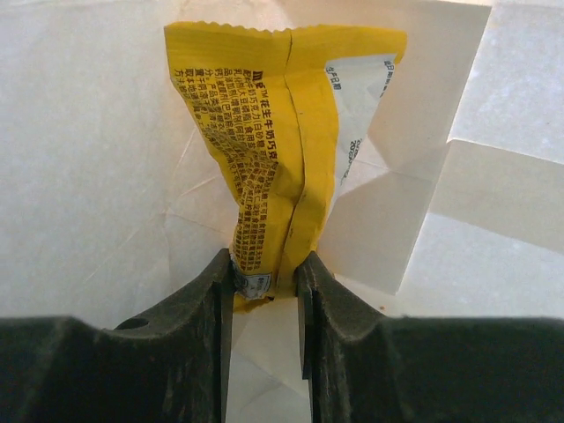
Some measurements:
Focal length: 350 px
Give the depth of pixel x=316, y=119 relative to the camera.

9.9 cm

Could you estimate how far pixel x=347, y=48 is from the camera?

9.7 cm

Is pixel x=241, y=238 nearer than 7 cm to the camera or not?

No

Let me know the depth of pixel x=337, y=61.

9.8 cm

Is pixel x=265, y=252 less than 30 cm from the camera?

Yes

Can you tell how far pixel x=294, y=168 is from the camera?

10.0 cm

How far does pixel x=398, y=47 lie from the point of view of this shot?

10.1 cm

